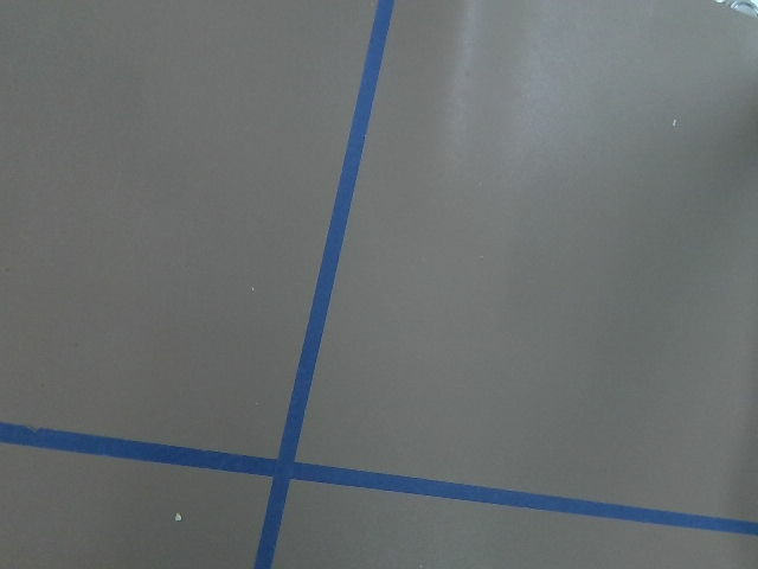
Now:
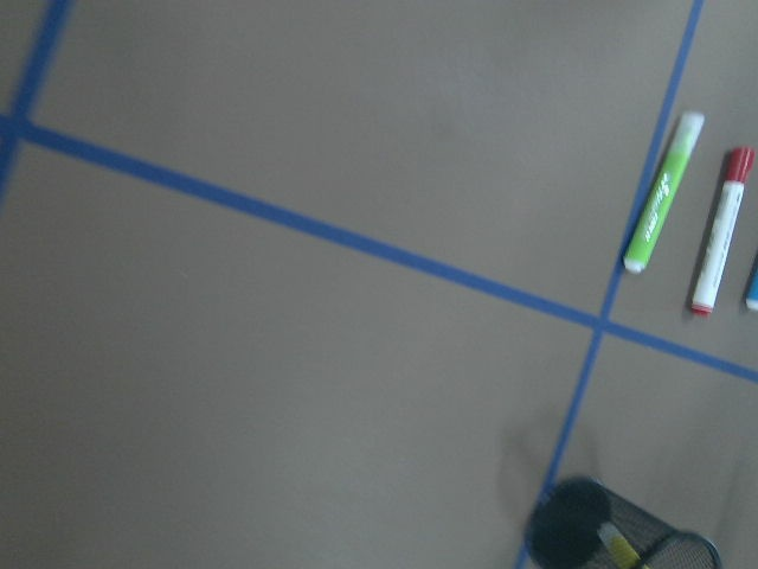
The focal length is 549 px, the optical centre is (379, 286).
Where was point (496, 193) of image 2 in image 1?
[667, 430]
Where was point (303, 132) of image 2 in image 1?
[503, 417]
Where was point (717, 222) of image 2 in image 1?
out of view
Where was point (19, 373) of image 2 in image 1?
out of view
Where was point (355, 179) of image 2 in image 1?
[548, 447]
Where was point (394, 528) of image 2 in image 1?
out of view
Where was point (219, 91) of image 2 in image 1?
[435, 400]
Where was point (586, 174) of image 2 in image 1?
[742, 393]
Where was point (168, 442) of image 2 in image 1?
out of view
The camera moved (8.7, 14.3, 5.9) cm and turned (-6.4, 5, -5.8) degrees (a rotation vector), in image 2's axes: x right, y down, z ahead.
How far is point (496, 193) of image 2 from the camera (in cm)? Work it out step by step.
In image 1: (667, 430)
Lens distortion: small
With the camera's turn undone = (667, 430) rotated by (6.4, -5, 5.8) degrees = (591, 386)
Shift in y = 386 - 193 = 193 px
Pixels from centre = 386 - 286 = 100 px
Depth = (focal length * move down - pixels from centre * move ahead) / shift = (549 * 14.3 - 100 * 5.9) / 193 = (7850.7 - 590) / 193 = 7260.7 / 193 = 37.6 cm
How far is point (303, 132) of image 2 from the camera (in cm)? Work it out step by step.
In image 1: (503, 417)
Lens distortion: small
With the camera's turn undone = (503, 417) rotated by (6.4, -5, 5.8) degrees = (441, 361)
Shift in y = 361 - 132 = 229 px
Pixels from centre = 361 - 286 = 75 px
Depth = (focal length * move down - pixels from centre * move ahead) / shift = (549 * 14.3 - 75 * 5.9) / 229 = (7850.7 - 442.5) / 229 = 7408.2 / 229 = 32.4 cm
